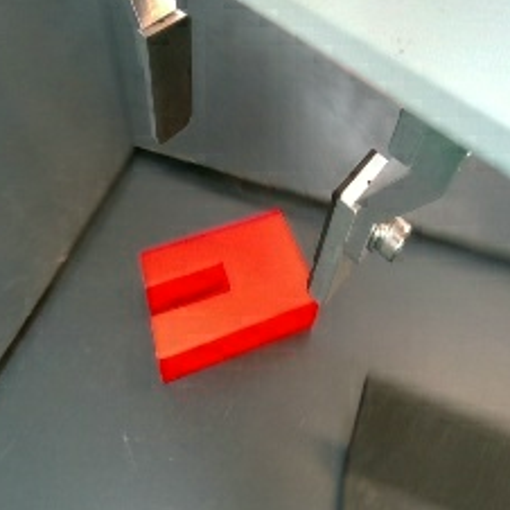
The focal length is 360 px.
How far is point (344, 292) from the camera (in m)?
0.245
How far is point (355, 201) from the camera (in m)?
0.109
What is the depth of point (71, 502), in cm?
18.3
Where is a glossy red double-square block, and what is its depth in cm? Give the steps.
Location: (224, 292)
Endpoints: (151, 318), (305, 266)
Size in pixels = √((305 − 151)² + (318 − 266)²) = 163 px
Physical size ≈ 9.9 cm
Distance = focal length × physical size / size in pixels = 360 × 9.9 / 163 = 21.9 cm
